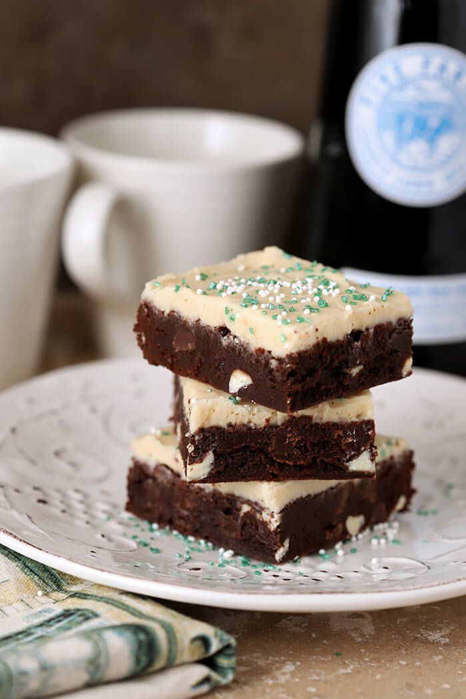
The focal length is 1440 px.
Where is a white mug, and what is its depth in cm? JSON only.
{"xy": [170, 200], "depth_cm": 57.2}
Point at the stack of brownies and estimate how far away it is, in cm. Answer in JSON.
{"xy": [271, 404], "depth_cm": 42.6}
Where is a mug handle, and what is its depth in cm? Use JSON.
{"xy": [89, 237], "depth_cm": 56.0}
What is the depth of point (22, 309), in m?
0.563
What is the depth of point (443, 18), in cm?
55.2
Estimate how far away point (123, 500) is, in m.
0.480
